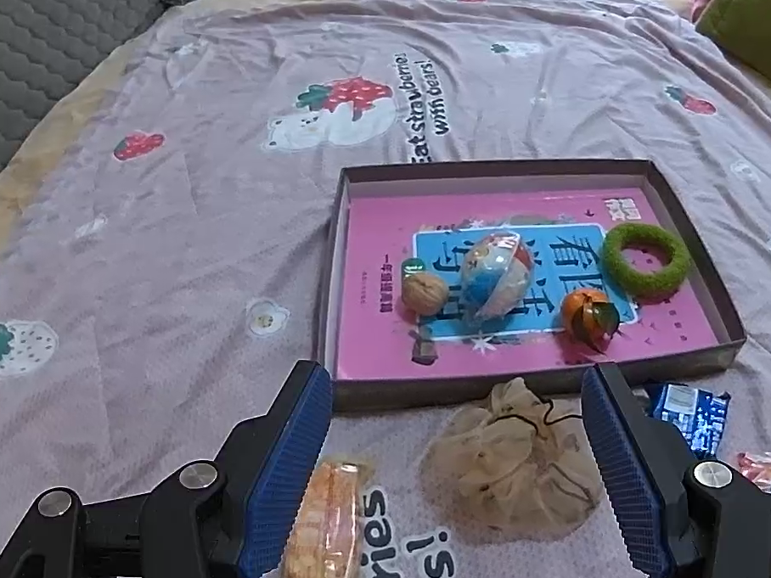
Q: how wide the toy egg at x=495, y=268 is?
Options: 0.051 m | 0.030 m
A: 0.051 m
Q: Estimate the camera's range to the toy egg at x=495, y=268.
Options: 0.611 m | 0.355 m
A: 0.355 m
